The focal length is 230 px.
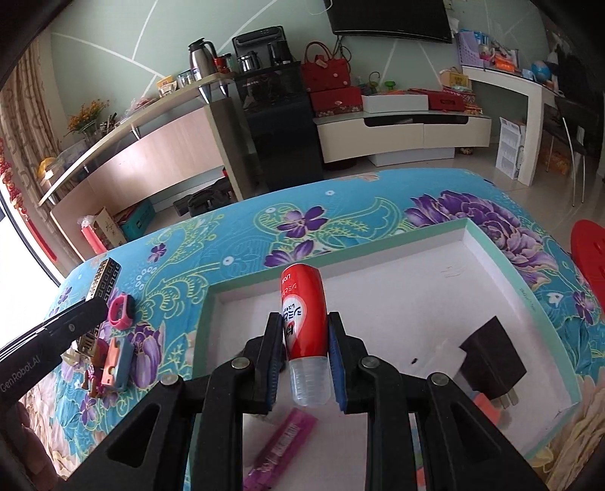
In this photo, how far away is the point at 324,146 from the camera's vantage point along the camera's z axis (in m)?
1.14

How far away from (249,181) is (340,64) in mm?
899

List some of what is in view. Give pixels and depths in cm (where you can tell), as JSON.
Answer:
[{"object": "purple flat packet", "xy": [280, 450], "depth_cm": 11.7}, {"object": "clear cap", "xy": [310, 383]}, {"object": "black plug adapter", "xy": [492, 365]}]

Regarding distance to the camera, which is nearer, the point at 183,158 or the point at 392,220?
the point at 392,220

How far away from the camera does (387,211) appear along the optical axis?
282mm

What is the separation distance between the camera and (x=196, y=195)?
3.208 feet

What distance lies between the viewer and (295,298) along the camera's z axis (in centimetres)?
11.6

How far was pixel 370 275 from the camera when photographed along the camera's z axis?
22.0cm

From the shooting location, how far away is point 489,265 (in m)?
0.18

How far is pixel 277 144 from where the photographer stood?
3.556 ft

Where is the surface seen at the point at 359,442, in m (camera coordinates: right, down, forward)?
(0.039, 0.125, 0.119)

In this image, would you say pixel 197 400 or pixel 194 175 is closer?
pixel 197 400

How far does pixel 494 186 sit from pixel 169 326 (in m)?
0.55

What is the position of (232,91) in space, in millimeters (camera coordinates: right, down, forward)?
(-403, -986, 1054)

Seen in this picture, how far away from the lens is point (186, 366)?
0.19 m

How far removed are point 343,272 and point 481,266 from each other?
15.3cm

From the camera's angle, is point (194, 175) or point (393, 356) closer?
point (393, 356)

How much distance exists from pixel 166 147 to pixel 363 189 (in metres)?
1.34
